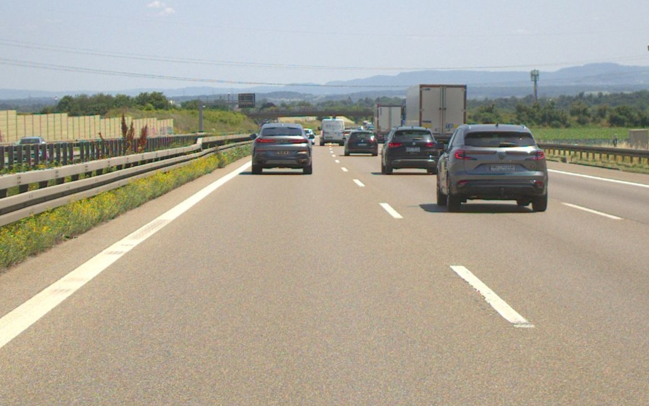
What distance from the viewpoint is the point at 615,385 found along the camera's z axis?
37.2ft

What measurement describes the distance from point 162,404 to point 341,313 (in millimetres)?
4980

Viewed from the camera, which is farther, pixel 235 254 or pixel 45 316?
pixel 235 254

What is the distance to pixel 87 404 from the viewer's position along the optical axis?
1048cm

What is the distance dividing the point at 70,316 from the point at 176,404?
4.83 meters

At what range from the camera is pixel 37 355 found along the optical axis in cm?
1254

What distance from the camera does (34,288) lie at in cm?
1746

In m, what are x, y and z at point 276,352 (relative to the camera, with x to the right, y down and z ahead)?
(-0.32, 0.99, 12.76)

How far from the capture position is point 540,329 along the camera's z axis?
1440 centimetres

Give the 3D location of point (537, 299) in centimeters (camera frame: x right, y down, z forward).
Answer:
(187, 84, 1690)

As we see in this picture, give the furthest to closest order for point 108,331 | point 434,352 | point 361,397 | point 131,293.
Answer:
1. point 131,293
2. point 108,331
3. point 434,352
4. point 361,397

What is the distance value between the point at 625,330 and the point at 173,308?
3.75m

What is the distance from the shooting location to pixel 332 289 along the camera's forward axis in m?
17.8

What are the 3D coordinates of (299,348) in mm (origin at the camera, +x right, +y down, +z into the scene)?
(-167, 985, 13077)

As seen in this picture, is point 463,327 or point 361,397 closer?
point 361,397

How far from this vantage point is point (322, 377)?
1156 centimetres

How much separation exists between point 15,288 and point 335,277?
3214 millimetres

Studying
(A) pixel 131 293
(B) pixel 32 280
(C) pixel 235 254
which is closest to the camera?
(A) pixel 131 293

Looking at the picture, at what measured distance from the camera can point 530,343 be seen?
44.2 feet

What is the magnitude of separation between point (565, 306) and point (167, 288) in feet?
12.4

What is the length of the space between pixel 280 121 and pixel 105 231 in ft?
114

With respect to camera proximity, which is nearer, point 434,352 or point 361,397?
point 361,397

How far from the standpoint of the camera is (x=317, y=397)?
1071cm
